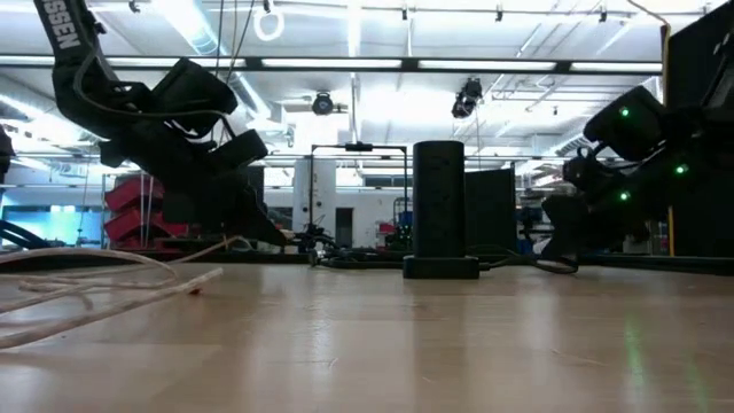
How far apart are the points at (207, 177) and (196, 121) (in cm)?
6.5
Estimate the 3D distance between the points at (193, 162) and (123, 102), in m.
0.088
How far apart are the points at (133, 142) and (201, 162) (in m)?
0.068
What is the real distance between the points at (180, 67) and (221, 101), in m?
0.060
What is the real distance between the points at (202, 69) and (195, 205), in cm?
16.6
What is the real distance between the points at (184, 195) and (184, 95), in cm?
10.9
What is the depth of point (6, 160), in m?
0.417
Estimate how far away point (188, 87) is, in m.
0.411
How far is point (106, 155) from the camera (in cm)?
39.4
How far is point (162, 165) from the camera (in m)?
0.403
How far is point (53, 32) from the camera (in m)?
0.396
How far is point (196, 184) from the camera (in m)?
0.411
